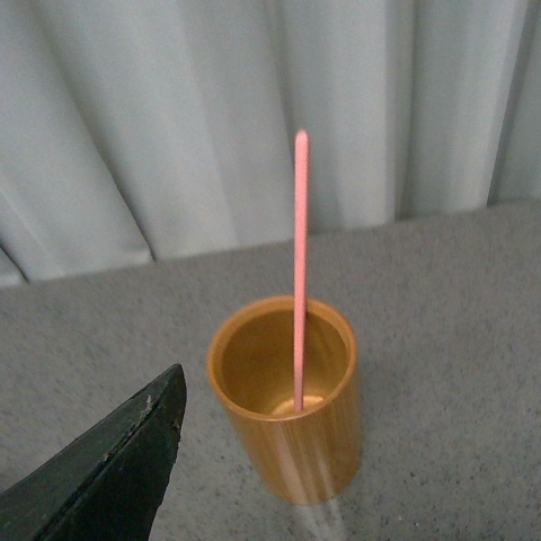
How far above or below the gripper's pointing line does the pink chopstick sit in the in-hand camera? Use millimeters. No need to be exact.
Up 13mm.
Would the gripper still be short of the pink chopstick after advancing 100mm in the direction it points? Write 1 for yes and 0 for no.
1
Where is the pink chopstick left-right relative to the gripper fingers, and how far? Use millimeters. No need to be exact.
Left 21mm.
